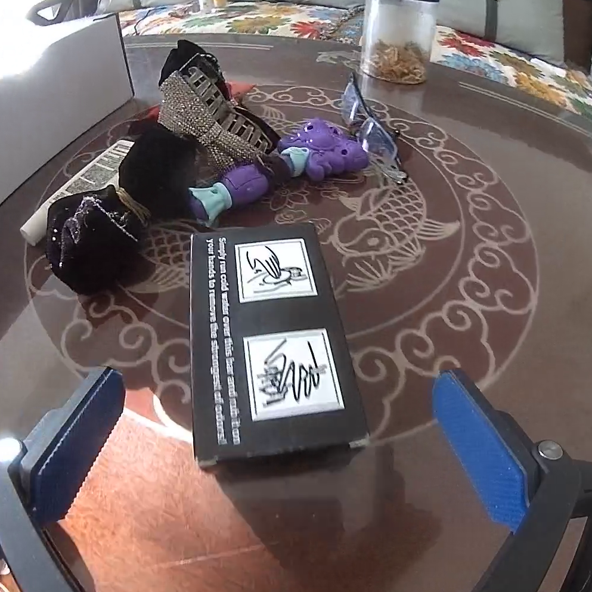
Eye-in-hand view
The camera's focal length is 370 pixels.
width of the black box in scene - 0.05 metres
